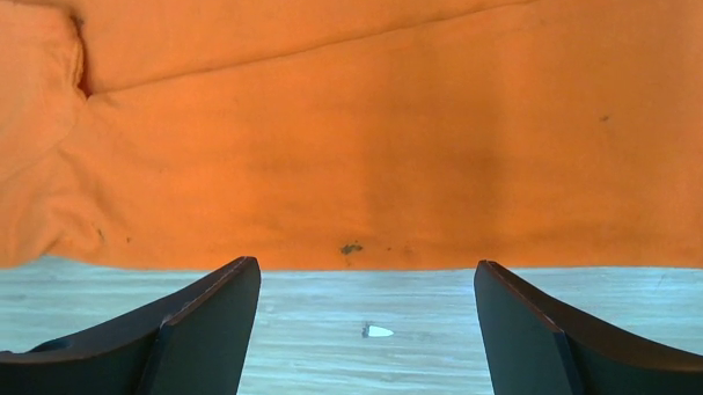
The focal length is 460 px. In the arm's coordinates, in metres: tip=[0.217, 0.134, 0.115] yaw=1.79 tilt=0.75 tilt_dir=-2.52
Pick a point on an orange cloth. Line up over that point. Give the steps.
Orange cloth: at (330, 103)
Going straight down, the gripper lands at: (431, 217)
Error right in the image ~ -0.057 m
Error up in the image ~ 0.060 m
Image right, in the arm's axes = (cos(yaw), sin(yaw)) = (cos(1.79), sin(1.79)) = (-0.217, 0.976)
Image up, in the arm's axes = (-sin(yaw), cos(yaw)) = (-0.976, -0.217)
Move = error right * image right + error up * image up = -0.057 * (-0.217, 0.976) + 0.060 * (-0.976, -0.217) = (-0.046, -0.069) m
New position = tip + move = (0.217, 0.134) + (-0.046, -0.069) = (0.171, 0.065) m
Length of the move = sqrt((-0.046)**2 + (-0.069)**2) = 0.083 m
Lined up before moving (within 0.02 m)? 0.083 >= 0.02, so no
